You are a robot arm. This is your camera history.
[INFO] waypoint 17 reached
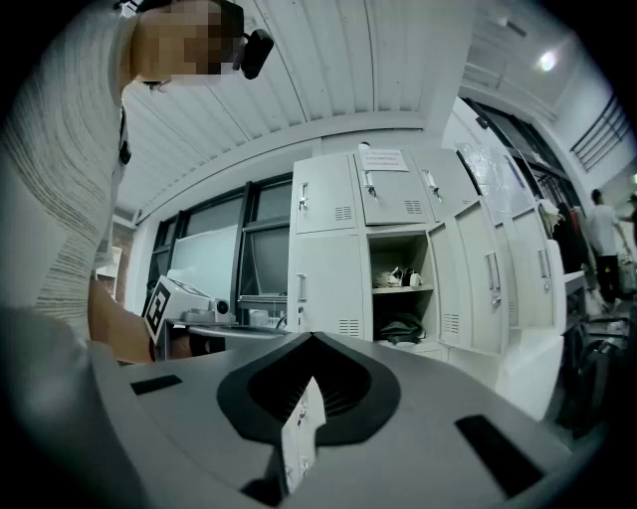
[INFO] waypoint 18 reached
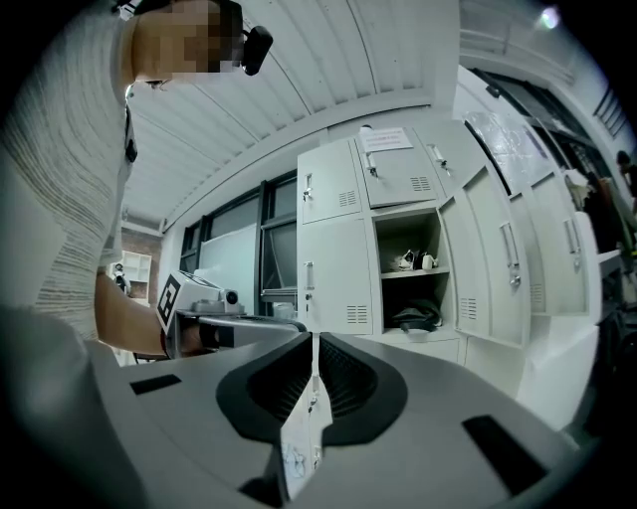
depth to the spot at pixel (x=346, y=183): 61.1 cm.
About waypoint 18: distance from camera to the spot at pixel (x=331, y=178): 64.7 cm.
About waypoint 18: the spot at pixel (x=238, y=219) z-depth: 204.1 cm.
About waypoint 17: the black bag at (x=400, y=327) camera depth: 52.4 cm.
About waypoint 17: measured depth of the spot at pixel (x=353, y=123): 123.7 cm.
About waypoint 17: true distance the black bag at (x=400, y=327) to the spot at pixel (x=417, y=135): 177.3 cm.
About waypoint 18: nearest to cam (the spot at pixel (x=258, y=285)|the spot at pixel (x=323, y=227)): The spot at pixel (x=323, y=227).
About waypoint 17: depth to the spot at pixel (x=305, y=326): 51.7 cm.
